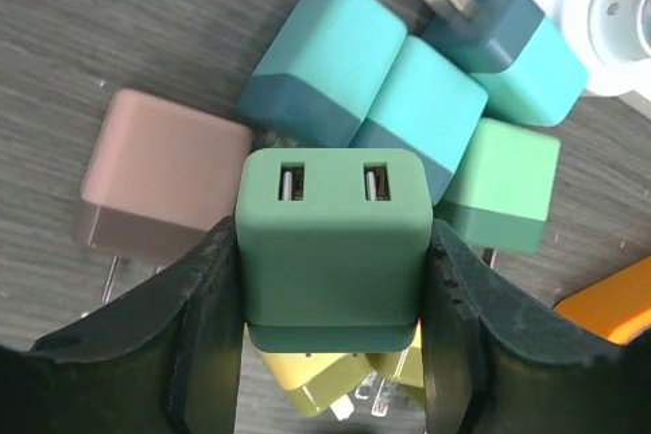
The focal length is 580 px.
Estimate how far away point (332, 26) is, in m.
0.16
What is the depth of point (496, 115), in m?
0.21
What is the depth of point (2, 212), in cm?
16.7
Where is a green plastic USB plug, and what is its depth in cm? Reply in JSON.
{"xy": [332, 209], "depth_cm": 11.9}
